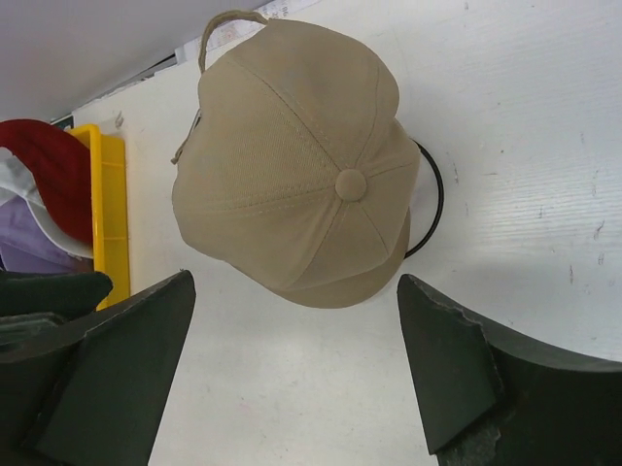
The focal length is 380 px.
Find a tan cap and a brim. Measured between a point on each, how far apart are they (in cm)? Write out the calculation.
Tan cap: at (298, 165), depth ≈ 19.4 cm
Brim: at (63, 242), depth ≈ 58.5 cm
Gap in the image plane ≈ 38.1 cm
Depth gap = 58.5 − 19.4 = 39.1 cm
Straight-line distance = √(gap in the image plane² + depth gap²) = √(38.1² + 39.1²) = 54.6 cm
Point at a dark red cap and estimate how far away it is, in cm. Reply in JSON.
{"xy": [56, 159], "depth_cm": 60.3}
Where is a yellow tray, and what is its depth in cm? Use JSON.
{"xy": [109, 189], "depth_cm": 62.7}
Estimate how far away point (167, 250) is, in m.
0.607
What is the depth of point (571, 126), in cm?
32.4
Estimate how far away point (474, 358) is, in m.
0.080
